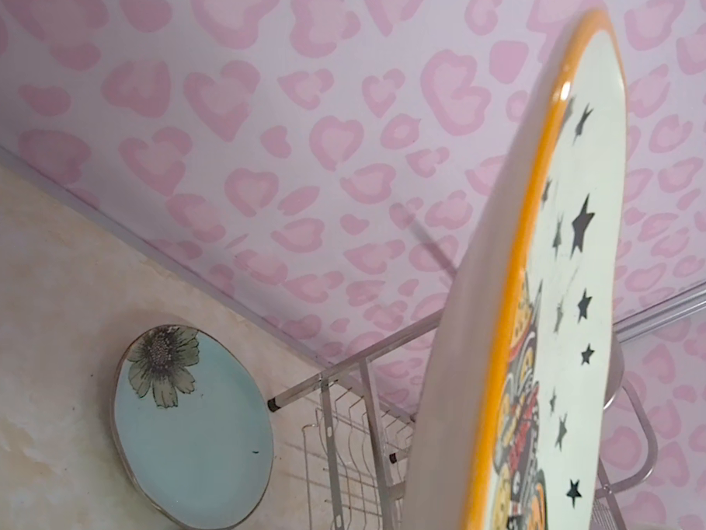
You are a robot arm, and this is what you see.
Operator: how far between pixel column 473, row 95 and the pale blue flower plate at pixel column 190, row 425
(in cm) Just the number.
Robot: 44
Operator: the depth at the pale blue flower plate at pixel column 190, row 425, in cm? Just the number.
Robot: 54
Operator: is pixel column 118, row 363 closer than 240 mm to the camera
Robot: Nope
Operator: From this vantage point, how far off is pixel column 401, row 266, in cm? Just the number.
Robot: 74
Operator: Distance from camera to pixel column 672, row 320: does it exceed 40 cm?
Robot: Yep
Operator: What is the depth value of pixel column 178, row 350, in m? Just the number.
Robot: 0.57
